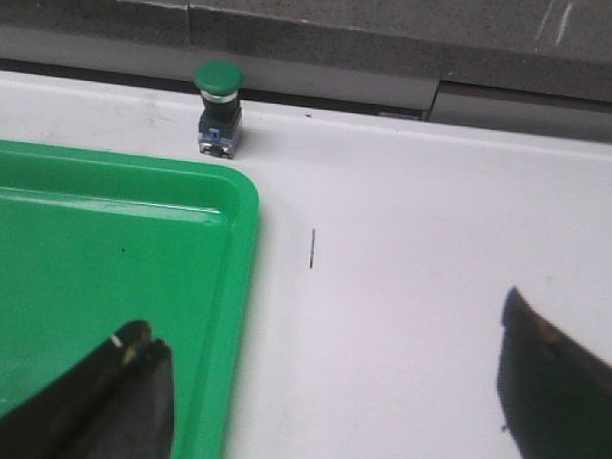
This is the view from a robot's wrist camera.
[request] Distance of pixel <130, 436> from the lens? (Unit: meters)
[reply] 0.099m
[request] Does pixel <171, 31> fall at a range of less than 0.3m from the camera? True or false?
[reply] false
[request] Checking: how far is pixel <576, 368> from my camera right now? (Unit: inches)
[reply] 3.5in
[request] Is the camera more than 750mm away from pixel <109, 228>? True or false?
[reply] false
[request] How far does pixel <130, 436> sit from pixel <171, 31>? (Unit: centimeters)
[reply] 45.9cm
